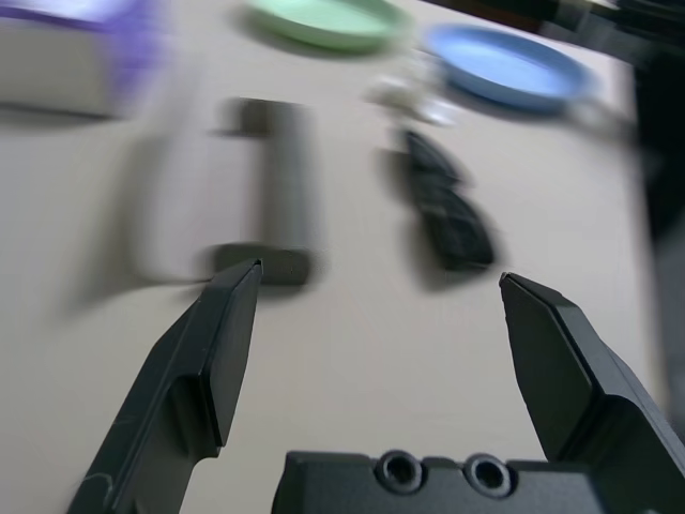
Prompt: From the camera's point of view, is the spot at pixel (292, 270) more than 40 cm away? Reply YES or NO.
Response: NO.

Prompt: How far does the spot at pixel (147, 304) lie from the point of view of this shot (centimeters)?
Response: Approx. 20.6 cm.

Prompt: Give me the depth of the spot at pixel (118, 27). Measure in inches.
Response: Approx. 11.4 in.

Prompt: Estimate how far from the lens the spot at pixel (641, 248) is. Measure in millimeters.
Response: Approx. 314 mm.

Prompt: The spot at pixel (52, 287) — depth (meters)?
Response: Approx. 0.204 m.

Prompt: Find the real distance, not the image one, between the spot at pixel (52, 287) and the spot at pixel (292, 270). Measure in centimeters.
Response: Approx. 11.7 cm.

